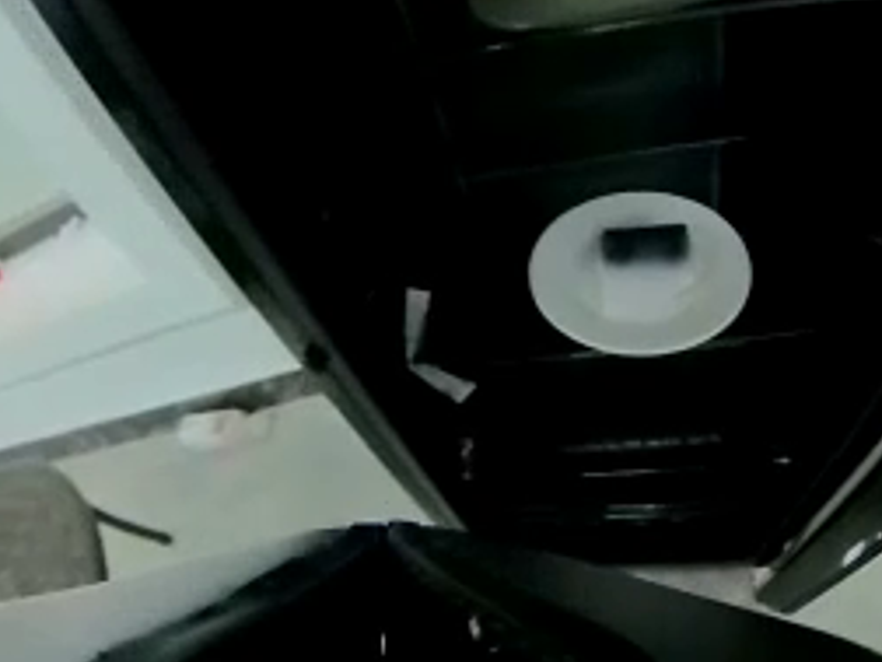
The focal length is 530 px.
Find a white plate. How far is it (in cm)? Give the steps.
Location: (565, 260)
Opposite edges: (530, 274), (750, 274)
Size in the image = 750 - 530 = 220 px
Physical size ≈ 14.9 cm
Distance = focal length * physical size / size in the image = 530 * 14.9 / 220 = 35.9 cm
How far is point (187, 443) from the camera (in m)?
0.957
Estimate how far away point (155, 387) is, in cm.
92.0
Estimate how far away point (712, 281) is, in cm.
30.9
